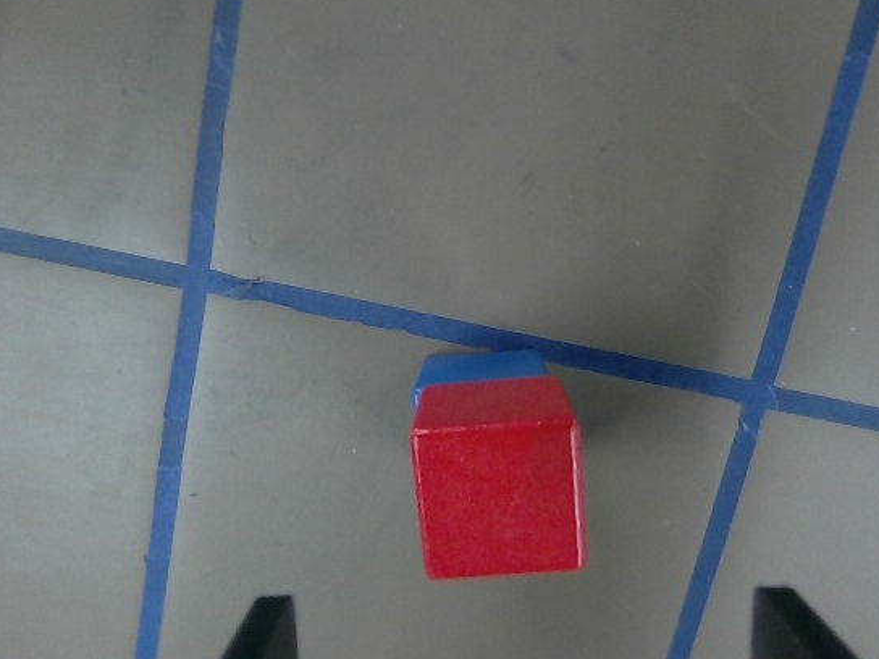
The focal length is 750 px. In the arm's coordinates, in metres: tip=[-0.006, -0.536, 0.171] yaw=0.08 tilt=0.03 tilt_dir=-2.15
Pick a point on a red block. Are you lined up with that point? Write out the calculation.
Red block: pixel (495, 443)
Spot straight below the gripper: (508, 503)
Error right in the image ≈ -0.004 m
Error up in the image ≈ 0.018 m
Image right, in the arm's axes = (cos(yaw), sin(yaw)) = (cos(0.08), sin(0.08)) = (0.997, 0.080)
Image up, in the arm's axes = (-sin(yaw), cos(yaw)) = (-0.080, 0.997)
Move = error right * image right + error up * image up = -0.004 * (0.997, 0.080) + 0.018 * (-0.080, 0.997) = (-0.005, 0.018) m
Target = tip + move = (-0.006, -0.536) + (-0.005, 0.018) = (-0.011, -0.518) m
Length of the move = sqrt((-0.005)^2 + 0.018^2) = 0.019 m
Lined up (within 0.02 m)? 0.019 < 0.02, so yes
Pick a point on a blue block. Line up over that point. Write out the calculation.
Blue block: pixel (445, 369)
Spot straight below the gripper: (508, 503)
Error right in the image ≈ -0.021 m
Error up in the image ≈ 0.028 m
Image right, in the arm's axes = (cos(yaw), sin(yaw)) = (cos(0.08), sin(0.08)) = (0.997, 0.080)
Image up, in the arm's axes = (-sin(yaw), cos(yaw)) = (-0.080, 0.997)
Move = error right * image right + error up * image up = -0.021 * (0.997, 0.080) + 0.028 * (-0.080, 0.997) = (-0.023, 0.026) m
Target = tip + move = (-0.006, -0.536) + (-0.023, 0.026) = (-0.029, -0.510) m
Length of the move = sqrt((-0.023)^2 + 0.026^2) = 0.035 m
Lined up before the move (within 0.02 m)? 0.035 >= 0.02, so no
